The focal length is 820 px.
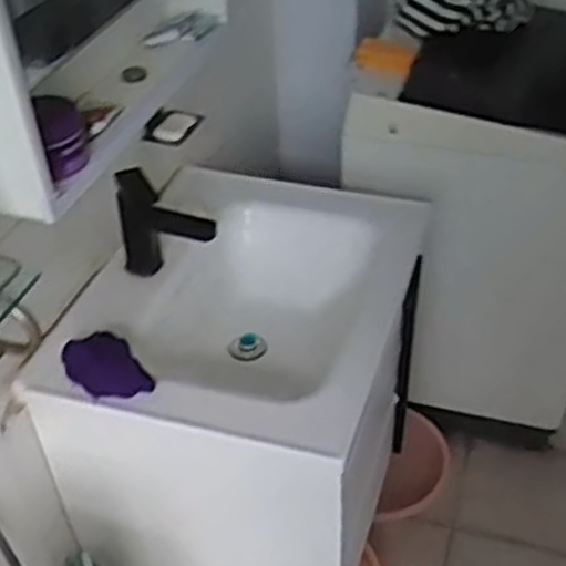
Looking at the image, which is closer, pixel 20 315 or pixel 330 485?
pixel 20 315

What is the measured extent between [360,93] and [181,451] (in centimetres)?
77.2

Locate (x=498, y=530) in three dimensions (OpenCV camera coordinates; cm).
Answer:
(55.0, 63.0, 204.2)

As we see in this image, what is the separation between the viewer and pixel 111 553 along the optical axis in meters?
1.432

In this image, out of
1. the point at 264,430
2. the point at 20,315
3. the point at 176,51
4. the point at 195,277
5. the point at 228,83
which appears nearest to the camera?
the point at 20,315

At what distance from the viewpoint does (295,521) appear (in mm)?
1230

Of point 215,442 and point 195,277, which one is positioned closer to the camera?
point 215,442

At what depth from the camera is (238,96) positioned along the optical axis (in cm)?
195.0

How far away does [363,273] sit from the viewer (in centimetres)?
145.5

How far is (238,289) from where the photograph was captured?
1.431m

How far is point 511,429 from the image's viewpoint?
219.7 centimetres

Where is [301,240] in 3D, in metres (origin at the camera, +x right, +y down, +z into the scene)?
(0.034, -0.075, 1.466)

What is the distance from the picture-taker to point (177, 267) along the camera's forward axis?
1378 mm

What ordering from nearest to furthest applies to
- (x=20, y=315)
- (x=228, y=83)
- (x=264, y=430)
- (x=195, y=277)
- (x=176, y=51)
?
1. (x=20, y=315)
2. (x=264, y=430)
3. (x=176, y=51)
4. (x=195, y=277)
5. (x=228, y=83)

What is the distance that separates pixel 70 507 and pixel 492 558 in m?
1.151

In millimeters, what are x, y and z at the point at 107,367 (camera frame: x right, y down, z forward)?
(-245, 118, 1155)

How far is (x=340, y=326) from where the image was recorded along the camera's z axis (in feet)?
4.817

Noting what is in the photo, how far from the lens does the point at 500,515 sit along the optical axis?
2034mm

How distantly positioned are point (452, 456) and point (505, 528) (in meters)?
0.252

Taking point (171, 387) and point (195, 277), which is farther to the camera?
point (195, 277)

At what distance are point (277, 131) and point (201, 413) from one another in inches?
39.67

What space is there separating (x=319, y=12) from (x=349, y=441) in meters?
1.074

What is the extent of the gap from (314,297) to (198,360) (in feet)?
0.784
